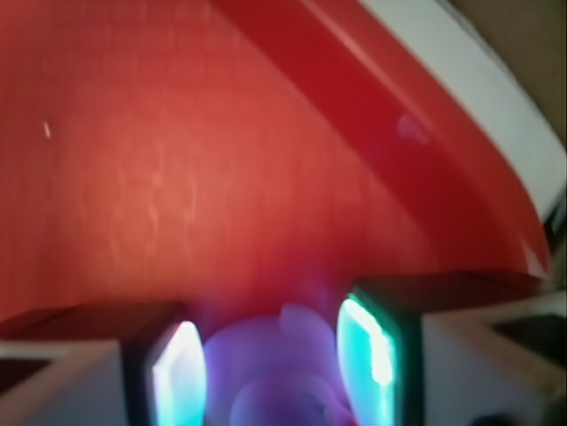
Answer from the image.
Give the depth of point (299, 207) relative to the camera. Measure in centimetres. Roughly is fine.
8 cm.
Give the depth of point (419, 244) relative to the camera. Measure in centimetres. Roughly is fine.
8 cm.
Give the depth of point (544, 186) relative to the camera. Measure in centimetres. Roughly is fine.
8 cm.
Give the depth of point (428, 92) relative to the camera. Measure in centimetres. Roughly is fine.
6 cm.
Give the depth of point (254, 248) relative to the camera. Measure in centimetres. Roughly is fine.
7 cm.
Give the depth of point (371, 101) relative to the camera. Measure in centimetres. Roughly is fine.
6 cm.
